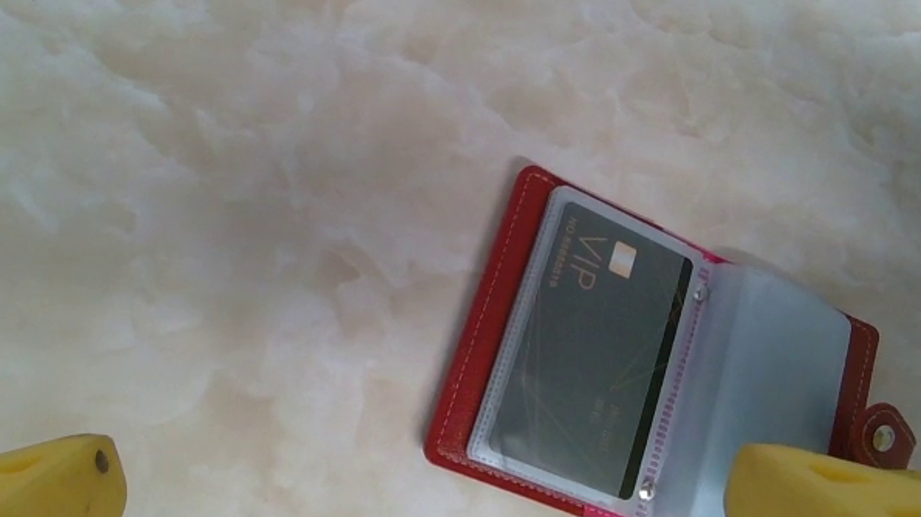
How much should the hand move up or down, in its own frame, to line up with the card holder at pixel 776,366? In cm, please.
5.9cm down.
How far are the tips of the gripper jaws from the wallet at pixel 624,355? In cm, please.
12.8cm.
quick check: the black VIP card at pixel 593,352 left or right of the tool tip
Right.
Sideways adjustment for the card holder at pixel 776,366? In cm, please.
12.4cm to the right.
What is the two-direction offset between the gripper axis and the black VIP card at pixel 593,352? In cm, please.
5.6cm to the right; 4.7cm down.
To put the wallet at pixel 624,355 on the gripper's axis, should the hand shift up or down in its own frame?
Down.
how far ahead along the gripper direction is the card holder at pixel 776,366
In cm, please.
10.5cm.
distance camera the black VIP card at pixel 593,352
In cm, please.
20.0cm.
